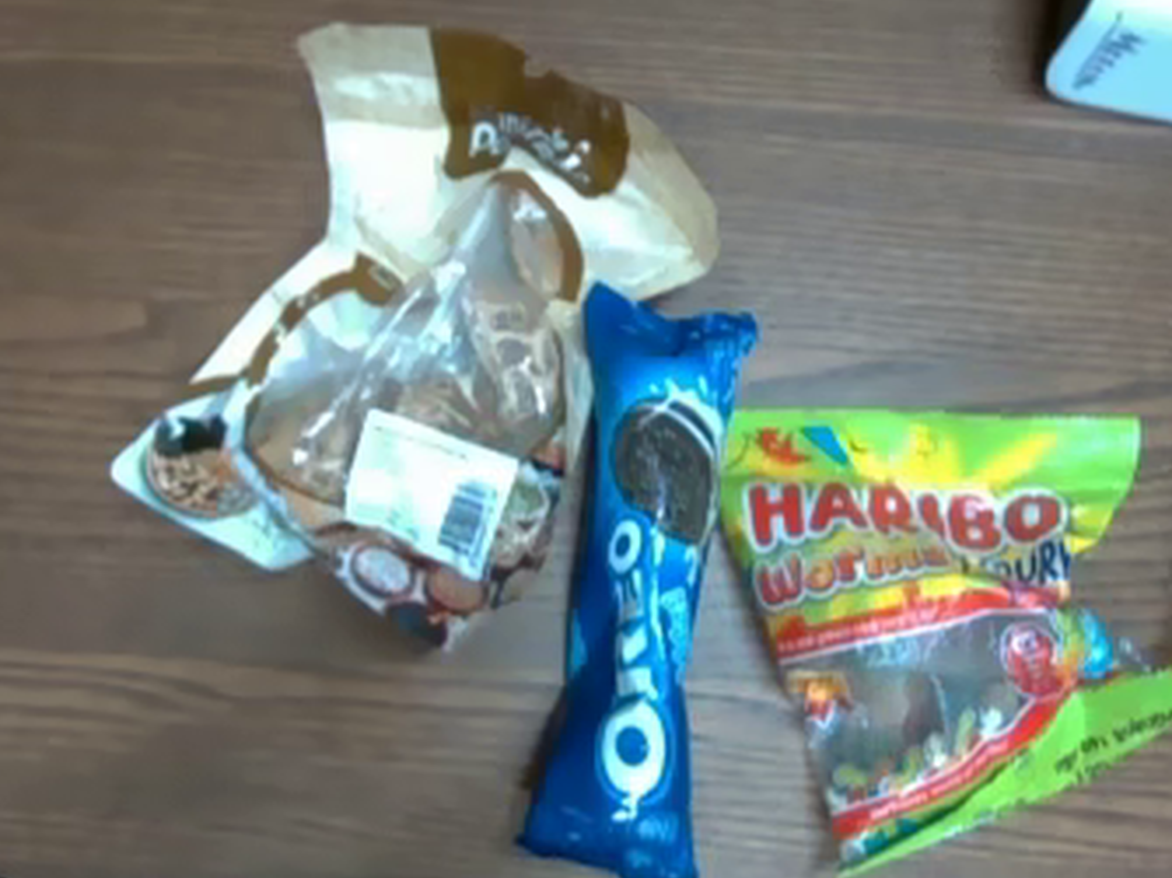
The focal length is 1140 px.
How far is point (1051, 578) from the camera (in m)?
0.388
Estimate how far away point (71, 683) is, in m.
0.389
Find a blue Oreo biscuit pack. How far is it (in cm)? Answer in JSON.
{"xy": [613, 823], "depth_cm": 35.8}
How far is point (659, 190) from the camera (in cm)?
37.7
